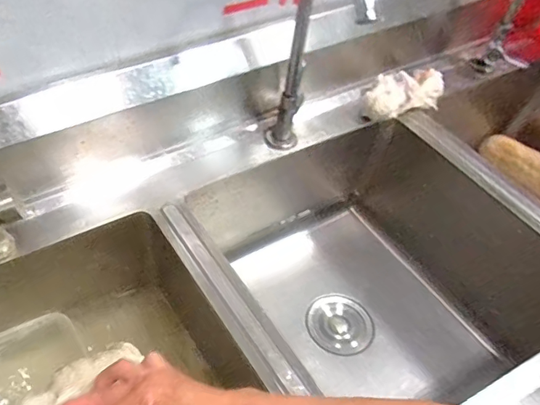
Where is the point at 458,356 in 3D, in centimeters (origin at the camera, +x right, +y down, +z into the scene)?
(29.0, 24.6, 75.8)

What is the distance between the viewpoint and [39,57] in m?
0.546

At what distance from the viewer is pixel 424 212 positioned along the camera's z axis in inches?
34.42

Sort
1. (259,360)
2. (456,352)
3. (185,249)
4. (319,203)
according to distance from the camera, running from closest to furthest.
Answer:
(259,360) → (185,249) → (456,352) → (319,203)

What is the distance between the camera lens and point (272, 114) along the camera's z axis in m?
0.742

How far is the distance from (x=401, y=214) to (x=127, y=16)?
0.584 metres

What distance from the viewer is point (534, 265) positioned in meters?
0.720

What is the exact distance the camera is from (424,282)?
849mm

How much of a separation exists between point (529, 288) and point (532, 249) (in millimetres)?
76

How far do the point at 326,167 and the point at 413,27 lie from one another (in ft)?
0.965

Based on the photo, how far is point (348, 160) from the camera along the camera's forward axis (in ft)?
3.112

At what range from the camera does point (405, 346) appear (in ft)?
2.478

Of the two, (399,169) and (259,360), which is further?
(399,169)

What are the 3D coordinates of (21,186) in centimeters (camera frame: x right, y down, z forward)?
(-32.2, -2.1, 57.7)

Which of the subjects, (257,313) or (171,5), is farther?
(171,5)

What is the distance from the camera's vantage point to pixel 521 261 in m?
0.738

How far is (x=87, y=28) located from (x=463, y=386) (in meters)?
0.716

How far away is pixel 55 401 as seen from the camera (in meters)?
0.408

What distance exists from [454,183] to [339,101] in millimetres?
247

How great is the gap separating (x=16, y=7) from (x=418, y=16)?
0.717 metres

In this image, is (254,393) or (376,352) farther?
(376,352)

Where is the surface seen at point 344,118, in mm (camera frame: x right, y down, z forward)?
(119, -133, 857)

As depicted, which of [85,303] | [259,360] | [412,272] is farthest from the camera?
[412,272]
